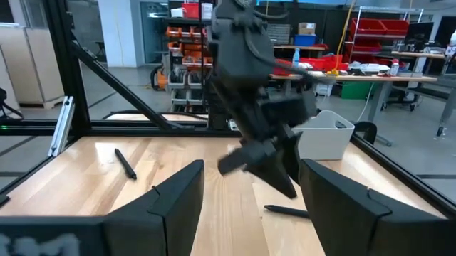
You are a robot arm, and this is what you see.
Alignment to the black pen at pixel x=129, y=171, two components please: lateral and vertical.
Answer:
Left 20.7 centimeters, then down 17.9 centimeters
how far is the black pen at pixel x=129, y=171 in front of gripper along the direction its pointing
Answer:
29.6 centimeters
